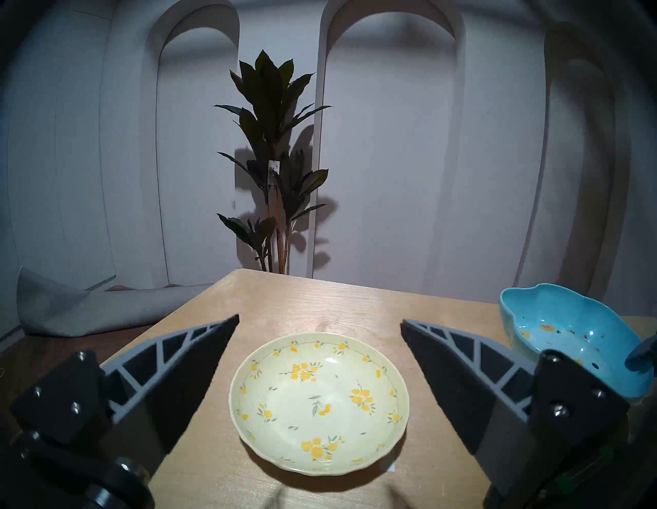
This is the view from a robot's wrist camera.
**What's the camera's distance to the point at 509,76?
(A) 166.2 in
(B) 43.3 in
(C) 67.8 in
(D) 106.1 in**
B

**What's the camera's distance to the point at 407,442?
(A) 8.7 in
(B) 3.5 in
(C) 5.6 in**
A

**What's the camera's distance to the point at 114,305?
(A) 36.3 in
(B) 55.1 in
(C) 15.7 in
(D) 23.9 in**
B

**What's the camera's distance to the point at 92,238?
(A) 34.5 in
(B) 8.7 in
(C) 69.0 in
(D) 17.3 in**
C

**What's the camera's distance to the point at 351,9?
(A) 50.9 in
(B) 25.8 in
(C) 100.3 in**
A

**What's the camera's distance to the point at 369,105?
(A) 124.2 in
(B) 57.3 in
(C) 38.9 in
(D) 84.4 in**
B

